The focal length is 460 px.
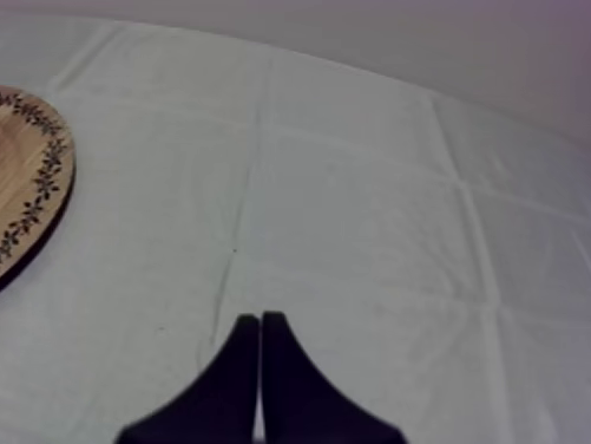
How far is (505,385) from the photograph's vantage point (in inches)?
12.30

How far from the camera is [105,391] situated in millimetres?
239

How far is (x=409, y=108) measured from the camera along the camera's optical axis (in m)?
0.568

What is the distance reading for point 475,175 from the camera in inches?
19.77

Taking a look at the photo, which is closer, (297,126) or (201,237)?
(201,237)

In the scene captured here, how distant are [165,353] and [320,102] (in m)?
0.352

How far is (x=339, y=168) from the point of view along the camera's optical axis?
44.3cm

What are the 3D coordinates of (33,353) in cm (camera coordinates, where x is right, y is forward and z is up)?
(-16.0, 24.0, -8.1)

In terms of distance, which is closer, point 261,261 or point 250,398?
point 250,398

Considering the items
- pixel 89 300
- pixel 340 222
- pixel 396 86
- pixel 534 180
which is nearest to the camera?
pixel 89 300

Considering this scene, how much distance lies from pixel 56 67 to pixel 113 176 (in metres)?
0.210

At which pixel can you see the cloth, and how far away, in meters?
(401, 236), 0.399 meters

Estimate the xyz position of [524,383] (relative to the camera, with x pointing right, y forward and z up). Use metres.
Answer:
(0.184, 0.318, -0.128)

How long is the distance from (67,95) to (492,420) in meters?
0.493

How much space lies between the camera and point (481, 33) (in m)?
0.562

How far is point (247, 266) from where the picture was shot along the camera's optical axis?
33.4cm

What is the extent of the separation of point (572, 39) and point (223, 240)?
1.919 ft

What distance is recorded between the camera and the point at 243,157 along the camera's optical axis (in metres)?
0.419
